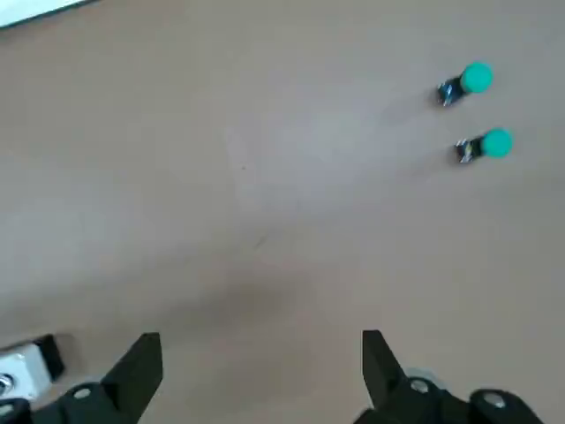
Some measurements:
From where the picture was taken, the point at <292, 100> is about five hundred twelve millimetres away.
From the lens, the point at <517, 228> is about five hundred twenty-one millimetres away.
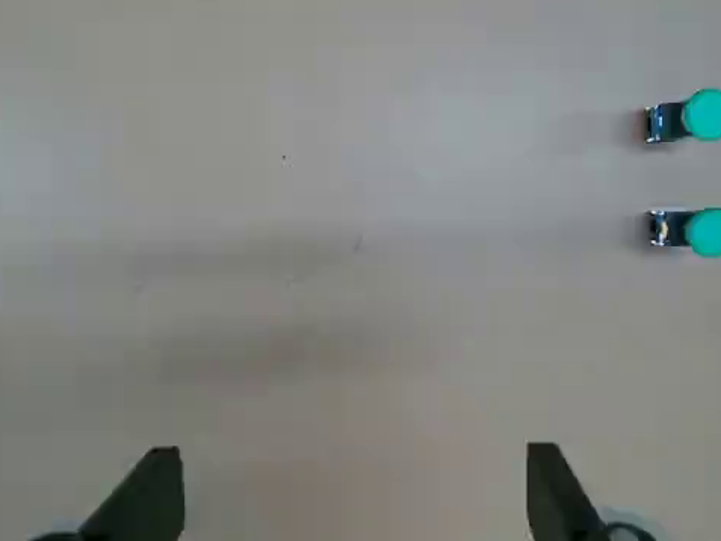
From where the picture was taken, the point at <493, 38> is about four hundred eighty millimetres away.
From the lens, the point at <159, 46> is about four hundred ninety-six millimetres away.
